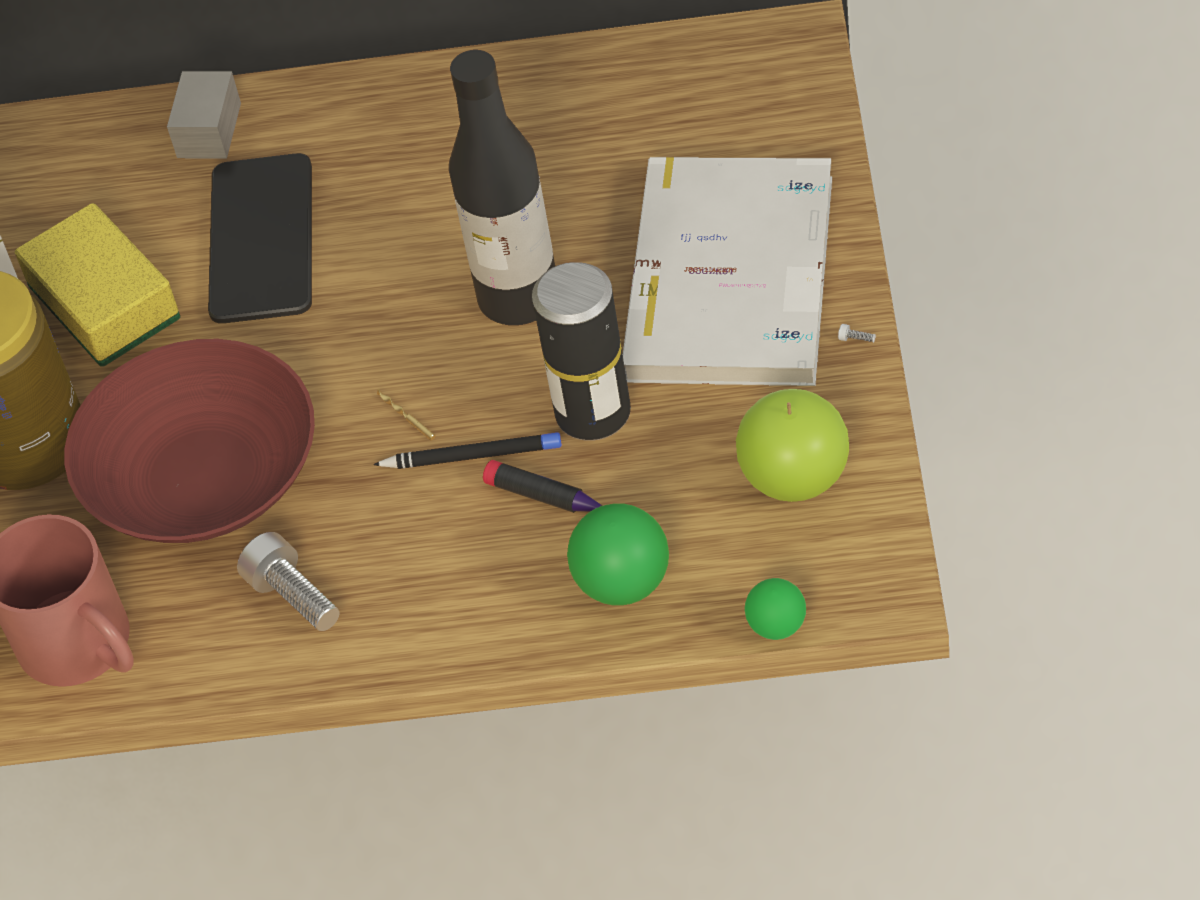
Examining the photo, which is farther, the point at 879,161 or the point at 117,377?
the point at 879,161

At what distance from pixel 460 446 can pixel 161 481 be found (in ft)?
0.69

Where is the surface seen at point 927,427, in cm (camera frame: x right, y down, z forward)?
(33.0, -2.3, 289.9)

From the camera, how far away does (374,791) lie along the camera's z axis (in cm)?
270.9

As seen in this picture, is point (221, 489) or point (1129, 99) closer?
point (221, 489)

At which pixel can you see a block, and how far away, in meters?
[204,114], 2.169 meters

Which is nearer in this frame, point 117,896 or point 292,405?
point 292,405

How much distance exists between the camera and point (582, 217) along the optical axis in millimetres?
2111

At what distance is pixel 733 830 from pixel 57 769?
0.66m

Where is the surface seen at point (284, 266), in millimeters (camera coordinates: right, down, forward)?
(-230, -134, 2103)

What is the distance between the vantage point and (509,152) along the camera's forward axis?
1.94m

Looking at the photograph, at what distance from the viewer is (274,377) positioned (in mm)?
2008

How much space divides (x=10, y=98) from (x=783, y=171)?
2.191 feet

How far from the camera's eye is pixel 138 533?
192.3cm

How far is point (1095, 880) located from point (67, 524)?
1.10m

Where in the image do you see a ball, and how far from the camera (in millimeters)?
(618,554), 1850 millimeters

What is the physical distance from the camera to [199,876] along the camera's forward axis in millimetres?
2674

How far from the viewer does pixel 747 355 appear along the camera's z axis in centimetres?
199.0

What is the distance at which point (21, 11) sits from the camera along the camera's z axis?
2.27 m
